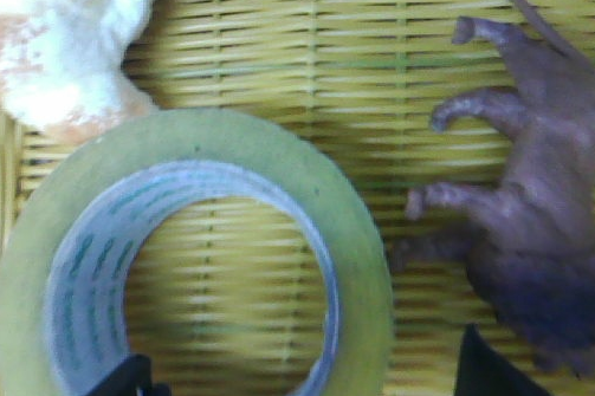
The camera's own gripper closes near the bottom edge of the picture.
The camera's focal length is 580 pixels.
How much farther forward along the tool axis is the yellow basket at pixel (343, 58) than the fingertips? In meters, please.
0.119 meters ahead.
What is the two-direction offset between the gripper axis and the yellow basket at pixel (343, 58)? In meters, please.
Go 0.013 meters right and 0.057 meters up.
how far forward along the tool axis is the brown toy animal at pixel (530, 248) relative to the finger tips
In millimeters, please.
Close to 61 millimeters.
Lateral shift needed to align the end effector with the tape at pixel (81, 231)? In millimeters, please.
64 millimeters left or so.
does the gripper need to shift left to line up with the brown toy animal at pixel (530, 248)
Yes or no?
No.
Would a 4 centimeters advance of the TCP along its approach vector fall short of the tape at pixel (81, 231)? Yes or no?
Yes.
